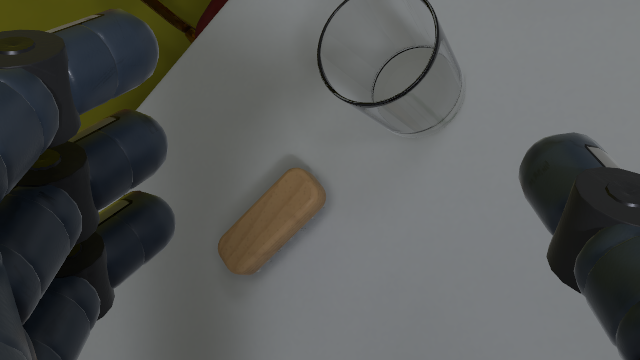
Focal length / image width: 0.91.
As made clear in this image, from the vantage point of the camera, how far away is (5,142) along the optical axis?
0.274 ft

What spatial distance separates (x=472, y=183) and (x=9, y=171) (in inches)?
13.98

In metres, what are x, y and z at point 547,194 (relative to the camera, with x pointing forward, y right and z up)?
(0.123, 0.048, -0.003)

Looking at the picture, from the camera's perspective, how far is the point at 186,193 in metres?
0.517

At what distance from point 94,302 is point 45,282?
2.4 centimetres

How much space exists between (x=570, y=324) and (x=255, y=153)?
0.272 m

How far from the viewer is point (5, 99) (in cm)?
8.7

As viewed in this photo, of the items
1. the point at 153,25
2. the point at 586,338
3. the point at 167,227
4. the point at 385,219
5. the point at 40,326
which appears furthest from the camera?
the point at 153,25

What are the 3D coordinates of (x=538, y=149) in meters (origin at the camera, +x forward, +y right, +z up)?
(0.131, 0.049, 0.007)

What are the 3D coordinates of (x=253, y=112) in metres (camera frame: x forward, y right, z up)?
(0.503, -0.057, 0.058)

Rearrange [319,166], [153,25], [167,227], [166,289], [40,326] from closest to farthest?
[40,326]
[167,227]
[319,166]
[166,289]
[153,25]

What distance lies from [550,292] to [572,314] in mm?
18

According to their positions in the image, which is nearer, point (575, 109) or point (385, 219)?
point (575, 109)

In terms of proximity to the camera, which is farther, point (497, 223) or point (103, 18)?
point (497, 223)

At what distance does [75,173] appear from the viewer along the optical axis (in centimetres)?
10.9

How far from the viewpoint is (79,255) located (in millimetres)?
124

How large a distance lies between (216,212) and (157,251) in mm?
361

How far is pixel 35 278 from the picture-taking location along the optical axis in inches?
3.76

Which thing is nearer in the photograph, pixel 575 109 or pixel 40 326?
pixel 40 326

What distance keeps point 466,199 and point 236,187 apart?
19.4 centimetres

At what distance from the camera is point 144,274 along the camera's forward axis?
520 mm

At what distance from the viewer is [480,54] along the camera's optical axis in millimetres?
423

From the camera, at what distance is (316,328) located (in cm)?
43.6
